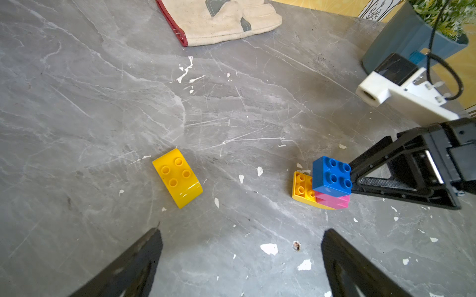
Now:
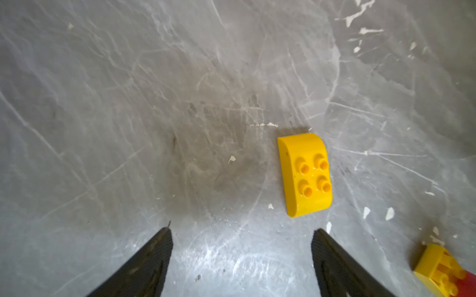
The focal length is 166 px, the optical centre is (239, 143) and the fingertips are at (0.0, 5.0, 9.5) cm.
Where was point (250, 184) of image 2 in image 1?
[142, 202]
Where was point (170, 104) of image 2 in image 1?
[60, 179]
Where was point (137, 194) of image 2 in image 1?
[43, 253]
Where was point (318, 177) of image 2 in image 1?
[180, 171]
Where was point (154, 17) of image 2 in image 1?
[36, 133]
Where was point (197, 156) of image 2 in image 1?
[91, 203]
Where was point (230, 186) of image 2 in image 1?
[125, 211]
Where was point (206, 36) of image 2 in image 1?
[79, 127]
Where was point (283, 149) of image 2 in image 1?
[154, 167]
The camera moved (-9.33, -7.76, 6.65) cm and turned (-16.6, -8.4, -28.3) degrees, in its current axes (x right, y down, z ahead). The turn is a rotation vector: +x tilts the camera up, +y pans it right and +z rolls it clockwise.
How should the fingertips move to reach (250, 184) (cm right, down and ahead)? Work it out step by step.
Same point in image 1: (142, 202)
Lens distortion: small
Corrected for the turn = (142, 202) rotated by (16.6, 8.4, 28.3) degrees = (170, 109)
Shift in x = 170 - 250 = -80 px
Pixels from centre = 170 - 239 = -69 px
Depth = (focal length * move right - pixels from centre * move ahead) / shift = (166 * (-9.33) - (-69) * 6.65) / (-80) = (-1548.78 - (-458.85)) / (-80) = -1089.93 / (-80) = 13.6 cm
Right of the camera: about 1.0 cm
Down from the camera: about 3.1 cm
From the fingertips = (right, down, depth) - fingertips = (1.0, 3.1, 13.6) - (0.0, 5.0, 9.5) = (1.0, -1.9, 4.1) cm
Would closing now pinch that exact spot? no
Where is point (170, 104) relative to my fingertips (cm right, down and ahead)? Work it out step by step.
Same point in image 1: (60, 179)
Lens distortion: small
Corrected for the turn = (60, 179) rotated by (16.6, 8.4, 28.3) degrees = (113, 55)
Shift in x = 113 - 170 = -57 px
Pixels from centre = 113 - 239 = -126 px
Depth = (focal length * move right - pixels from centre * move ahead) / shift = (166 * (-9.33) - (-126) * 6.65) / (-57) = (-1548.78 - (-837.9)) / (-57) = -710.88 / (-57) = 12.5 cm
Right of the camera: about -5.2 cm
Down from the camera: about -2.7 cm
From the fingertips = (right, down, depth) - fingertips = (-5.2, -2.7, 12.5) - (0.0, 5.0, 9.5) = (-5.2, -7.7, 3.0) cm
Would closing now pinch that exact spot? no
